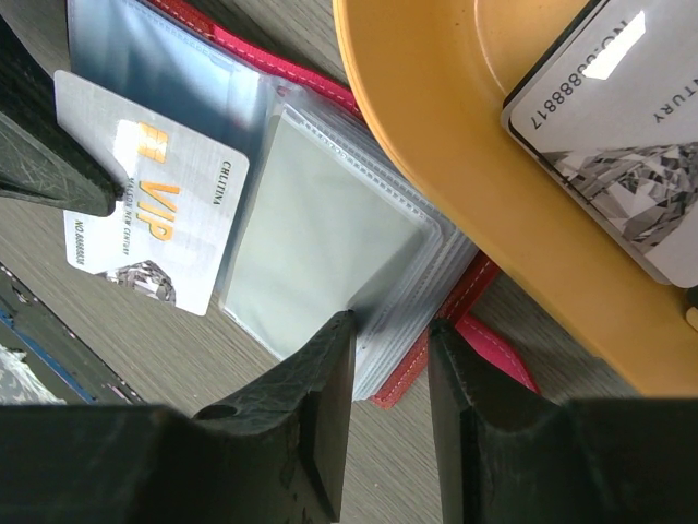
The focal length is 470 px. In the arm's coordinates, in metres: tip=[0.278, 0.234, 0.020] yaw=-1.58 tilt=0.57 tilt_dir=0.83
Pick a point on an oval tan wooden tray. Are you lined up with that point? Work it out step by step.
Oval tan wooden tray: at (456, 186)
Where the gripper would land: (390, 325)
Offset right in the image ~ 0.028 m
Offset up in the image ~ 0.059 m
Image right, in the arm's axes = (cos(yaw), sin(yaw)) = (cos(-1.58), sin(-1.58)) = (-0.009, -1.000)
Image up, in the arm's axes = (-sin(yaw), cos(yaw)) = (1.000, -0.009)
Move = offset right * image right + offset up * image up = 0.028 * (-0.009, -1.000) + 0.059 * (1.000, -0.009) = (0.059, -0.029) m
Target = tip + move = (0.278, 0.234) + (0.059, -0.029) = (0.337, 0.205) m
Distance to move = sqrt(0.059**2 + (-0.029)**2) = 0.066 m
Lined up (within 0.02 m)? 0.066 >= 0.02, so no
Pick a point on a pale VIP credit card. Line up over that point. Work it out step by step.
Pale VIP credit card: at (151, 207)
Where the gripper would land: (390, 325)
Offset right in the image ~ -0.078 m
Offset up in the image ~ 0.031 m
Image right, in the arm's axes = (cos(yaw), sin(yaw)) = (cos(-1.58), sin(-1.58)) = (-0.009, -1.000)
Image up, in the arm's axes = (-sin(yaw), cos(yaw)) = (1.000, -0.009)
Move = offset right * image right + offset up * image up = -0.078 * (-0.009, -1.000) + 0.031 * (1.000, -0.009) = (0.032, 0.078) m
Target = tip + move = (0.278, 0.234) + (0.032, 0.078) = (0.310, 0.312) m
Distance to move = sqrt(0.032**2 + 0.078**2) = 0.084 m
Already lined up (within 0.02 m)? 0.084 >= 0.02, so no
